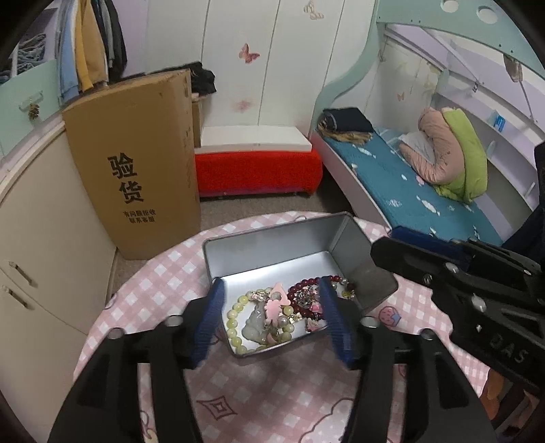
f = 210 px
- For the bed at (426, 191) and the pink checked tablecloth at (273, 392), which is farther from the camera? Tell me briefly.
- It would be the bed.
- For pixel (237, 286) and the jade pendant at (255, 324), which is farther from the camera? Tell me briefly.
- It would be pixel (237, 286).
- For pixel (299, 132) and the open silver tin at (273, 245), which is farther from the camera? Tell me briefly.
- It would be pixel (299, 132).
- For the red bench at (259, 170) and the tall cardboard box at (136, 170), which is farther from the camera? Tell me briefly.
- It would be the red bench.
